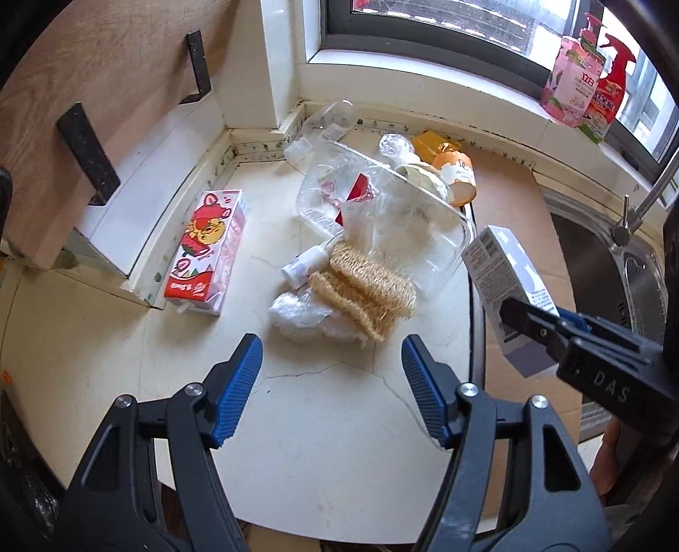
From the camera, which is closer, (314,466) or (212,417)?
(212,417)

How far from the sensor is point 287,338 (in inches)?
9.45

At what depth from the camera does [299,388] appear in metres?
0.215

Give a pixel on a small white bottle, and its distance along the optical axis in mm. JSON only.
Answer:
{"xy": [304, 263], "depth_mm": 249}

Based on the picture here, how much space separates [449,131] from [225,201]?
1.260 ft

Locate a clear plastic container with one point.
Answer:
(382, 212)

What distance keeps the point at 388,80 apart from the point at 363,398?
447mm

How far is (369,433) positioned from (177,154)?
1.183 feet

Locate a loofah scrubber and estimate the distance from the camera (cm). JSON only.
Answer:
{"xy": [365, 293], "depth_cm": 22.1}

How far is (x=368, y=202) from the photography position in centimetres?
23.5

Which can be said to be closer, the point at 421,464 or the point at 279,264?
the point at 421,464

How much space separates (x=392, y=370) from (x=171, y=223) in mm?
288

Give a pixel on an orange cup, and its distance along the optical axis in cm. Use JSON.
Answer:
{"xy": [456, 178], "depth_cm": 29.1}

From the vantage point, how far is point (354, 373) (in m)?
0.223

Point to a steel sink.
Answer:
[611, 263]

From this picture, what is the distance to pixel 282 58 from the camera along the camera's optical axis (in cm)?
28.0

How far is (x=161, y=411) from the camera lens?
0.063 metres

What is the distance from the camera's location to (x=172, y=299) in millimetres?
212

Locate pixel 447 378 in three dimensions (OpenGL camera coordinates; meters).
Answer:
(0.041, -0.040, -0.082)

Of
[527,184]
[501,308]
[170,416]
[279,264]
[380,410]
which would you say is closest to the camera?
[170,416]

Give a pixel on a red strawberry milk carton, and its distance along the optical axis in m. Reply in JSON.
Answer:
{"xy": [208, 251], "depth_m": 0.234}

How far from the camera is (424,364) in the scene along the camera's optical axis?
91 mm

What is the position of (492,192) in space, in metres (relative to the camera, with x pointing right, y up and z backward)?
(0.244, 0.115, -0.335)
